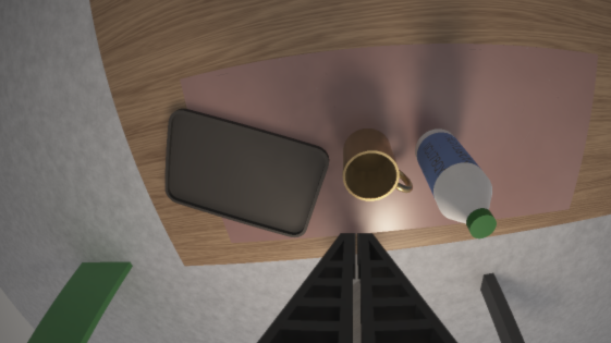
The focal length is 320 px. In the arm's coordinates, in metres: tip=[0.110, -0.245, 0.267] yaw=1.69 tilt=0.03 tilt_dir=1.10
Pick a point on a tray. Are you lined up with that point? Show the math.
Tray: at (243, 172)
Going straight down, the gripper lands at: (348, 79)
Error right in the picture ≈ -0.170 m
Error up in the picture ≈ -0.136 m
Picture right, in the arm's axes = (cos(yaw), sin(yaw)) = (cos(1.69), sin(1.69)) = (-0.119, 0.993)
Picture up, in the arm's axes = (-sin(yaw), cos(yaw)) = (-0.993, -0.119)
Move = error right * picture right + error up * picture up = -0.170 * (-0.119, 0.993) + (-0.136) * (-0.993, -0.119) = (0.155, -0.153) m
New position = tip + move = (0.110, -0.245) + (0.155, -0.153) = (0.265, -0.398) m
Distance to move = sqrt(0.155^2 + (-0.153)^2) = 0.218 m
Lined up (within 0.02 m)? 0.218 >= 0.02, so no
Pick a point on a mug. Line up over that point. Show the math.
Mug: at (371, 168)
Going straight down, the gripper lands at: (348, 79)
Error right in the picture ≈ 0.032 m
Error up in the picture ≈ -0.135 m
Picture right, in the arm's axes = (cos(yaw), sin(yaw)) = (cos(1.69), sin(1.69)) = (-0.119, 0.993)
Picture up, in the arm's axes = (-sin(yaw), cos(yaw)) = (-0.993, -0.119)
Move = error right * picture right + error up * picture up = 0.032 * (-0.119, 0.993) + (-0.135) * (-0.993, -0.119) = (0.130, 0.048) m
New position = tip + move = (0.110, -0.245) + (0.130, 0.048) = (0.240, -0.197) m
Distance to move = sqrt(0.130^2 + 0.048^2) = 0.139 m
Lined up already (within 0.02 m)? 0.139 >= 0.02, so no
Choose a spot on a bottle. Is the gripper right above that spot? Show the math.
Bottle: at (456, 182)
Going straight down, the gripper lands at: (348, 79)
Error right in the picture ≈ 0.115 m
Error up in the picture ≈ -0.083 m
Picture right, in the arm's axes = (cos(yaw), sin(yaw)) = (cos(1.69), sin(1.69)) = (-0.119, 0.993)
Picture up, in the arm's axes = (-sin(yaw), cos(yaw)) = (-0.993, -0.119)
Move = error right * picture right + error up * picture up = 0.115 * (-0.119, 0.993) + (-0.083) * (-0.993, -0.119) = (0.069, 0.124) m
New position = tip + move = (0.110, -0.245) + (0.069, 0.124) = (0.179, -0.121) m
Distance to move = sqrt(0.069^2 + 0.124^2) = 0.142 m
Lined up (within 0.02 m)? 0.142 >= 0.02, so no
